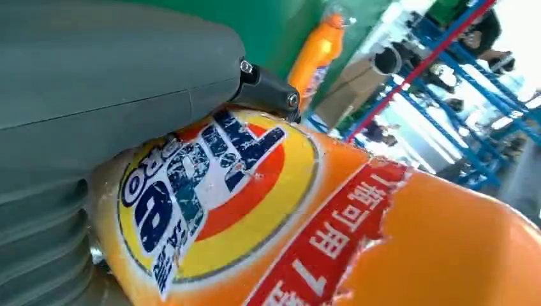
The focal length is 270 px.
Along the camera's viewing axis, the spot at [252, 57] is 0.488 meters out.
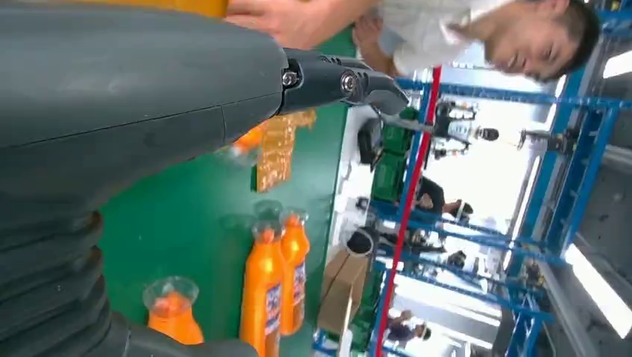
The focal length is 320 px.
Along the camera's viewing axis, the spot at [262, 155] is 0.549 meters out.
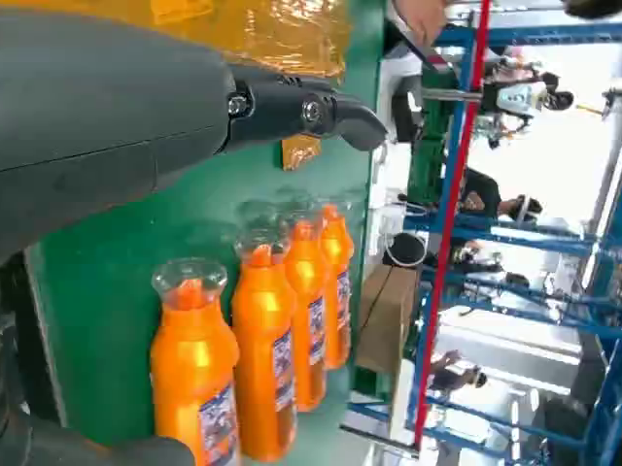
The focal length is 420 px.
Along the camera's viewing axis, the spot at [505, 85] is 3.703 meters out.
